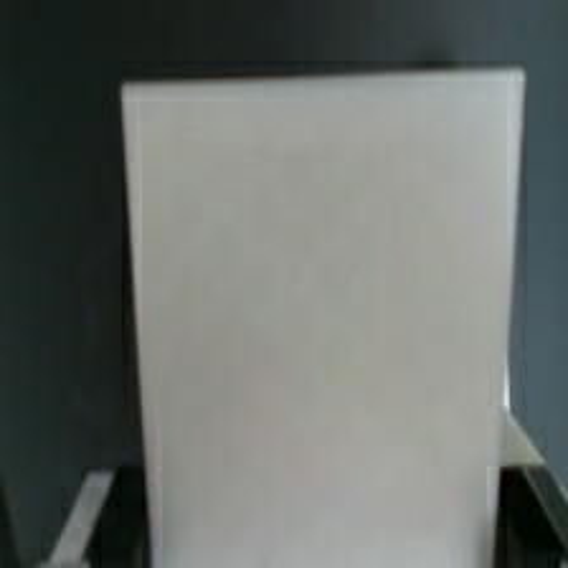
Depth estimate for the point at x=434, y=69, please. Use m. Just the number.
0.247
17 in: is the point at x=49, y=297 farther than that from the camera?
no
